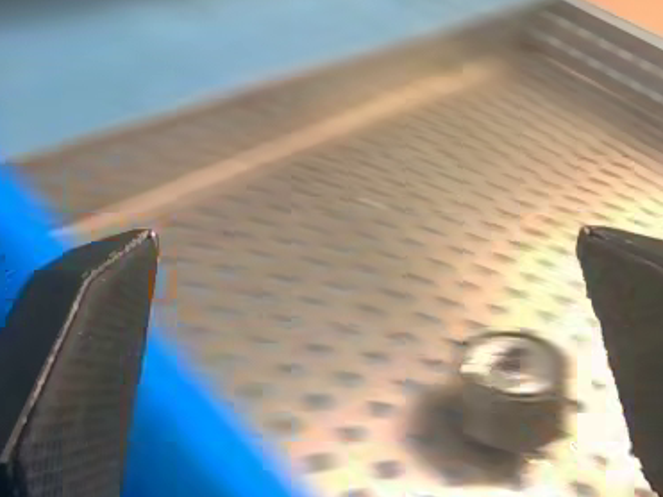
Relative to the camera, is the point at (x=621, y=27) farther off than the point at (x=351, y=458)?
Yes
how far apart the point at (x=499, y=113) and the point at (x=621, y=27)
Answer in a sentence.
In the real scene, the point at (x=499, y=113) and the point at (x=621, y=27) are separated by 121 mm, point to point.
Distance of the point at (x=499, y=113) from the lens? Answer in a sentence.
The distance from the camera to the point at (x=499, y=113) comes out to 412 mm.
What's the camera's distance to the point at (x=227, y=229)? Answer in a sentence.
The camera is separated from the point at (x=227, y=229) by 281 mm.
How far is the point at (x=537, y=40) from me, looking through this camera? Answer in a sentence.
The z-distance from the camera to the point at (x=537, y=40) is 484 mm.
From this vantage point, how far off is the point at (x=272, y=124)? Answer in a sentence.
The z-distance from the camera to the point at (x=272, y=124) is 315 mm.
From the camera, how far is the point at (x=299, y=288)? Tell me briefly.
The depth of the point at (x=299, y=288) is 266 mm.
